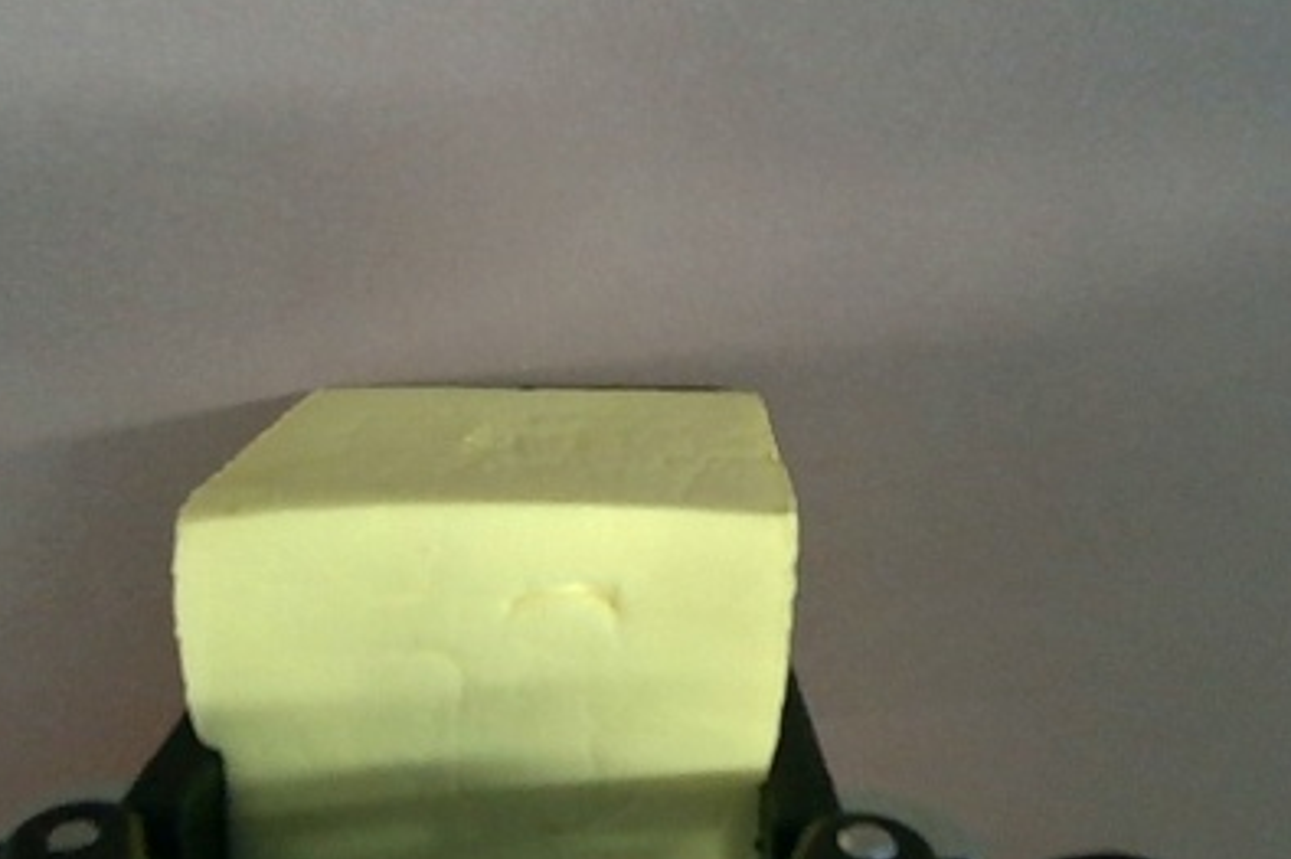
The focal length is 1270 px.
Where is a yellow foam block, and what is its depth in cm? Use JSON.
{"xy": [485, 625], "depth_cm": 12.0}
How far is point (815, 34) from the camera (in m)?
0.17
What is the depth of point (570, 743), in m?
0.12
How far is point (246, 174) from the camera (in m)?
0.17
